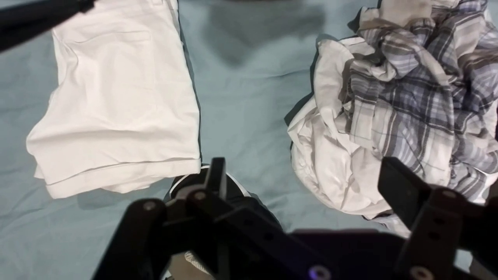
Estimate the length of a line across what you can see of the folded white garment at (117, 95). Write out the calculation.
True size: about 22.5 cm
Edges: (49, 101), (193, 89)
Apparent size = sqrt((193 - 49)^2 + (101 - 89)^2) = 144 px
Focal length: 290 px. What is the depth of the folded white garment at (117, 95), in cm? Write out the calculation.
Distance from the camera = focal length * true size / apparent size = 290 * 22.5 / 144 = 45.3 cm
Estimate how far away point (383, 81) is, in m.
0.409
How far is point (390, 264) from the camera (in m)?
0.083
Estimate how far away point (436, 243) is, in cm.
8.3
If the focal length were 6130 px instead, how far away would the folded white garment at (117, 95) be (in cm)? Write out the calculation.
Distance from the camera = focal length * true size / apparent size = 6130 * 22.5 / 144 = 957.8 cm
